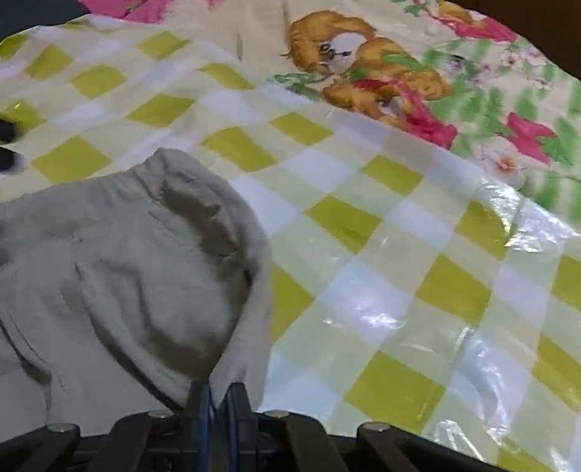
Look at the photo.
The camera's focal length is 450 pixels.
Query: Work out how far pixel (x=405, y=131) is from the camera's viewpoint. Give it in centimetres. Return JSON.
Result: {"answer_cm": 50.0}
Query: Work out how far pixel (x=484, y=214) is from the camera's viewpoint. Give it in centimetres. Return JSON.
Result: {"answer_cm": 43.1}
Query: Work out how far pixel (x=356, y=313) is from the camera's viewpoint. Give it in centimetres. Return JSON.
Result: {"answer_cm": 31.2}
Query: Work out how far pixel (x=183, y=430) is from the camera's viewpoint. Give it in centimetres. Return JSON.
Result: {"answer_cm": 9.4}
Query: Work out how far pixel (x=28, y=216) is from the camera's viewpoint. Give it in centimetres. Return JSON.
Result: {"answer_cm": 27.9}
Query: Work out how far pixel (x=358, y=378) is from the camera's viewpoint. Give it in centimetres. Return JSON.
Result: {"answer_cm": 27.7}
